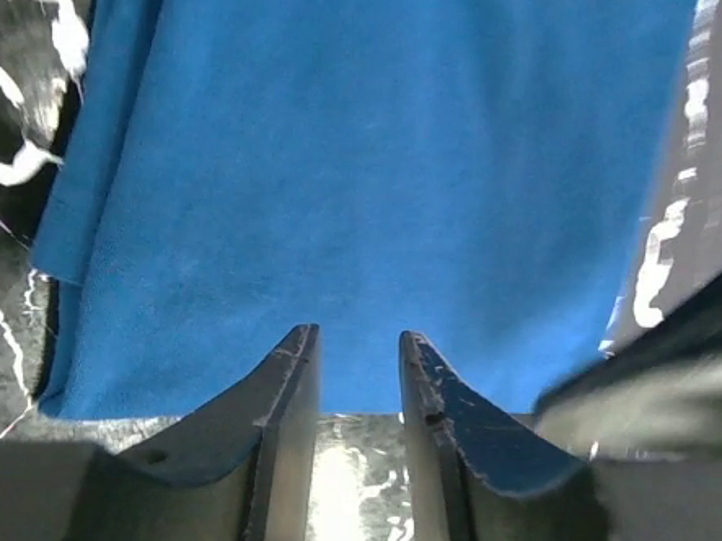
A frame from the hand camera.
**Which one's further back, pixel <378, 25> or pixel <543, 331>?**
pixel <543, 331>

**depth check: pixel <276, 74> vs pixel <646, 289>, which is farther**
pixel <646, 289>

**Okay, pixel <574, 167> versus pixel <419, 364>: which one's closer to the camera?**
pixel <419, 364>

**In this picture, how far from the camera is pixel <571, 149> (centimetres)? No need to be exact. Number only.**
25

